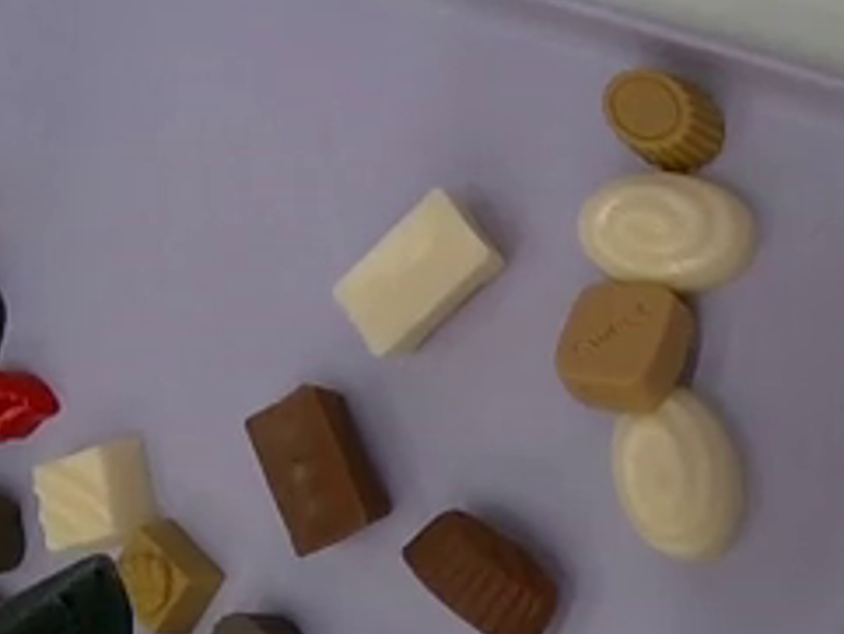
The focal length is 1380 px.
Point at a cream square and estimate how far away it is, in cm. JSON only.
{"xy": [436, 260], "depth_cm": 30.5}
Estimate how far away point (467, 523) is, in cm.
30.1
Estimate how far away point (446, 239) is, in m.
0.304
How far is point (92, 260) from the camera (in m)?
0.362
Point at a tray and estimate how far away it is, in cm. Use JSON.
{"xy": [194, 92], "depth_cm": 35.0}
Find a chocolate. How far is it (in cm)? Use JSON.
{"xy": [327, 488], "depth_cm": 31.4}
